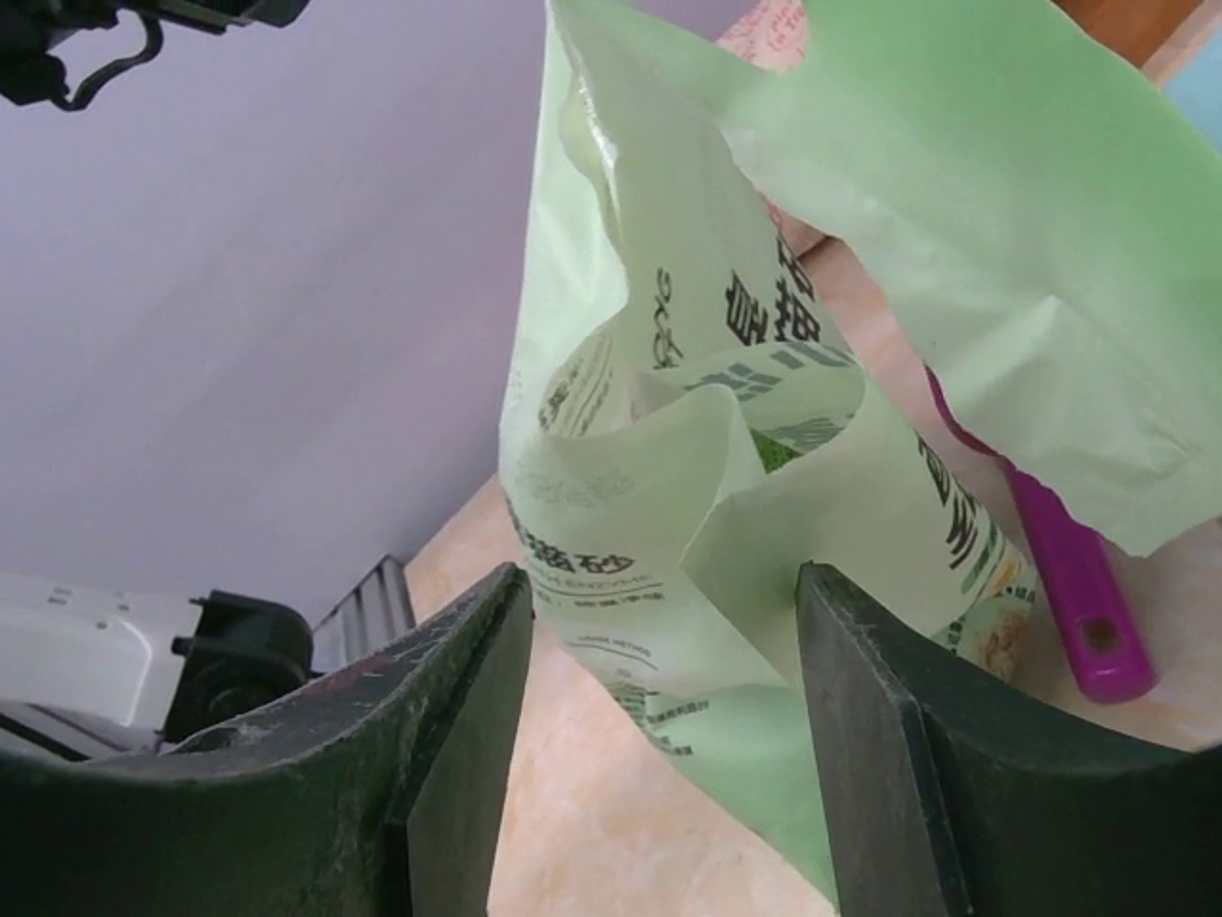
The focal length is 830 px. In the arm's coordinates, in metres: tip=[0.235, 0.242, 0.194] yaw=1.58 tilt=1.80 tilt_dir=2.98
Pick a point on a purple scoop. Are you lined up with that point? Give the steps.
Purple scoop: pixel (1116, 677)
Where the gripper would land if it went straight down: (669, 577)
Offset right in the picture ≈ 0.054 m
Offset up in the picture ≈ 0.064 m, after correcting for the viewing angle (in raw pixels, the point is below the landing spot)
Picture right, in the arm's axes = (cos(yaw), sin(yaw)) = (cos(1.58), sin(1.58)) = (-0.009, 1.000)
Picture up, in the arm's axes = (-sin(yaw), cos(yaw)) = (-1.000, -0.009)
Move = offset right × picture right + offset up × picture up = 0.054 × (-0.009, 1.000) + 0.064 × (-1.000, -0.009) = (-0.064, 0.053) m
Goal = tip + move = (0.235, 0.242) + (-0.064, 0.053) = (0.171, 0.295) m
Length of the move = √((-0.064)² + 0.053²) = 0.083 m
Lined up (within 0.02 m)? 0.083 ≥ 0.02, so no
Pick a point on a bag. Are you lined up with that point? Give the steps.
Bag: pixel (716, 459)
Where the gripper would land if it went straight down: (669, 577)
Offset right in the picture ≈ 0.020 m
Offset up in the picture ≈ 0.005 m
Picture right, in the arm's axes = (cos(yaw), sin(yaw)) = (cos(1.58), sin(1.58)) = (-0.009, 1.000)
Picture up, in the arm's axes = (-sin(yaw), cos(yaw)) = (-1.000, -0.009)
Move = offset right × picture right + offset up × picture up = 0.020 × (-0.009, 1.000) + 0.005 × (-1.000, -0.009) = (-0.005, 0.020) m
Goal = tip + move = (0.235, 0.242) + (-0.005, 0.020) = (0.230, 0.262) m
Length of the move = √((-0.005)² + 0.020²) = 0.021 m
Lined up (within 0.02 m)? 0.021 ≥ 0.02, so no
